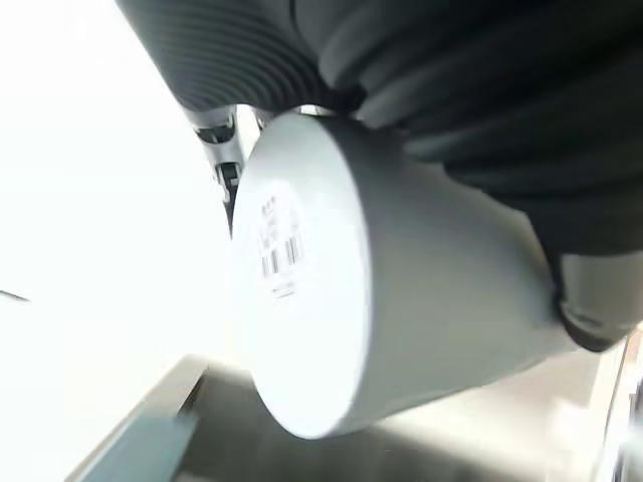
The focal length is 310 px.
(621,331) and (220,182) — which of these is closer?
(621,331)

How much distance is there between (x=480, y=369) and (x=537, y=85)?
0.07 m

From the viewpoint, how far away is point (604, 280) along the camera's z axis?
6.6cm

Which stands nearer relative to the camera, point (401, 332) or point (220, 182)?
point (401, 332)

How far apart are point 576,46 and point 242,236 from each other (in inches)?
3.52

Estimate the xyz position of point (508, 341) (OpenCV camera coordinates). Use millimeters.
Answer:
(47, 21, 81)

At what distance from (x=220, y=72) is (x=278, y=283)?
0.06m

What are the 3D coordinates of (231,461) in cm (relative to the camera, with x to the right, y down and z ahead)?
(-6.8, 14.6, 22.6)

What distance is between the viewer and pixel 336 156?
6.7 cm

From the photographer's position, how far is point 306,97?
0.258ft

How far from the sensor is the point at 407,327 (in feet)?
0.22

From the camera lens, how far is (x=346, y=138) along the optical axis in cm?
6.7

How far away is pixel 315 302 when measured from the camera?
7.6 centimetres

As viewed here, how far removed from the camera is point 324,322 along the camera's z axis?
0.241 ft

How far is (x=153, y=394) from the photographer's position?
163 mm

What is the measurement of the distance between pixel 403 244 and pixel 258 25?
52mm

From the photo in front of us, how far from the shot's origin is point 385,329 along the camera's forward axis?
66mm

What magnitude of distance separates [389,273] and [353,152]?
2.7 cm

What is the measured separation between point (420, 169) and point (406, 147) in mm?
11

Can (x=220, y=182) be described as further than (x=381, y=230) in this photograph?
Yes

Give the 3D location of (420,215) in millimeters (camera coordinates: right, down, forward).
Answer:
(21, -10, 68)
